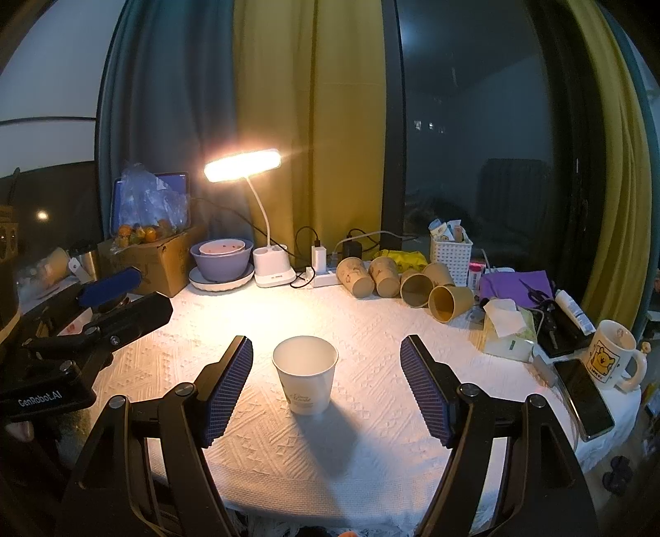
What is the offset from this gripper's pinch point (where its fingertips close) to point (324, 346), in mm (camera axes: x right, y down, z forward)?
(-4, 50, 154)

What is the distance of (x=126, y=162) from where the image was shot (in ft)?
1.715

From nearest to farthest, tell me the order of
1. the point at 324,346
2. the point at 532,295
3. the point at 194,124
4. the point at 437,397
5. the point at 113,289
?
the point at 437,397
the point at 113,289
the point at 324,346
the point at 532,295
the point at 194,124

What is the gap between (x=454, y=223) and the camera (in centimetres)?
57.9

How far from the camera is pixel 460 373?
1.023 ft

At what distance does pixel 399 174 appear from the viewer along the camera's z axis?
632 millimetres

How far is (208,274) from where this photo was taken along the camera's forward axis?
1.875 ft

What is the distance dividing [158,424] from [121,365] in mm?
387

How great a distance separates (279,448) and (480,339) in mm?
362

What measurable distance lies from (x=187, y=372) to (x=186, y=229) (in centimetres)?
41.6

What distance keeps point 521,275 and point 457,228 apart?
0.215 meters

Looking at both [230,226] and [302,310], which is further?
[230,226]

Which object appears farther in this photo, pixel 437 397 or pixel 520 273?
pixel 520 273

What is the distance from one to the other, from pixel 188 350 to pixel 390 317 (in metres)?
0.373

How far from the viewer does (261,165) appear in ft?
1.480

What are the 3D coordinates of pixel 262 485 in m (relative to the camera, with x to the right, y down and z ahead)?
(-0.063, 0.209, 0.176)

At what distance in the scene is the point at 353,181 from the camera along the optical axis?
0.587 meters

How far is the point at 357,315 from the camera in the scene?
486mm

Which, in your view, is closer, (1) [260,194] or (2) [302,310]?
(2) [302,310]

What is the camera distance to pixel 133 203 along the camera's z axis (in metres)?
0.503

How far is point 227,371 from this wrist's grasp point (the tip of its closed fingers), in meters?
0.058

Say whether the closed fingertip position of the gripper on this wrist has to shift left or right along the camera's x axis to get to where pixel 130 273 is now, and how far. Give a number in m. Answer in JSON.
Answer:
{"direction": "left", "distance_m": 0.158}

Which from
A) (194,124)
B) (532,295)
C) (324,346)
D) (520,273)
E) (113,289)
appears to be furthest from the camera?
(194,124)

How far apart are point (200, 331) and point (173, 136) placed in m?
0.548

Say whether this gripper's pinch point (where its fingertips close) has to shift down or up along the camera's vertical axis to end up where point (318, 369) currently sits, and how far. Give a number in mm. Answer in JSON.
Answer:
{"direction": "down", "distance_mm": 81}

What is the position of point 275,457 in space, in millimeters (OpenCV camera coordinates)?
(-54, 195, 210)

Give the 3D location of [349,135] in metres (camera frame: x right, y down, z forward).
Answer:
(0.052, -0.314, 0.532)
